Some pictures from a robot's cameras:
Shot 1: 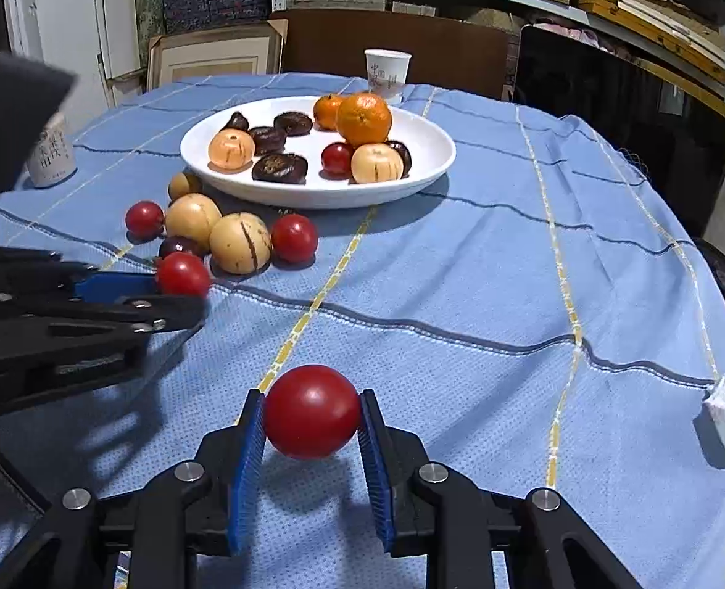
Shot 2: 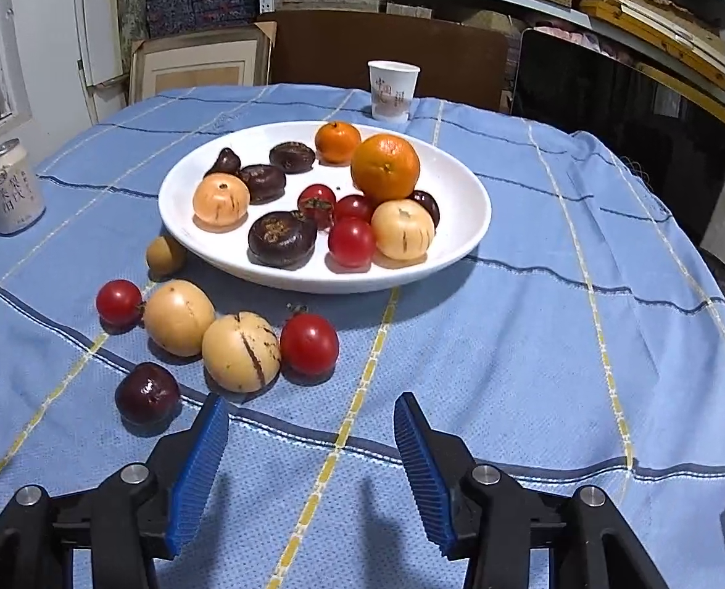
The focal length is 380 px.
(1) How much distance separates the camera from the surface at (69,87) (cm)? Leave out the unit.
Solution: 96.7
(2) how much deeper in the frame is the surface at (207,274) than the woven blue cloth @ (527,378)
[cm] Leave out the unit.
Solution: 3.9
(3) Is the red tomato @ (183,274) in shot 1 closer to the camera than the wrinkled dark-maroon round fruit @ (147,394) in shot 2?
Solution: no
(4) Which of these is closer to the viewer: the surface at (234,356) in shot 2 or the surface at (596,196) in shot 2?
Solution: surface at (234,356) in shot 2
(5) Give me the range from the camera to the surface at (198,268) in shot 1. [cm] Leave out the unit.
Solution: 18.8
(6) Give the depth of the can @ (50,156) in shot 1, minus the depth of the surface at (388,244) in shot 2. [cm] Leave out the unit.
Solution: 6.6
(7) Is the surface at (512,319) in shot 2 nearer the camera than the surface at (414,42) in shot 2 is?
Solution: yes
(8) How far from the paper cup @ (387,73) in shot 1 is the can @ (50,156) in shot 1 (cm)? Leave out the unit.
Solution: 47.8
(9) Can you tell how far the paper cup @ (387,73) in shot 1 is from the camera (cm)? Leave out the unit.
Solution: 51.1
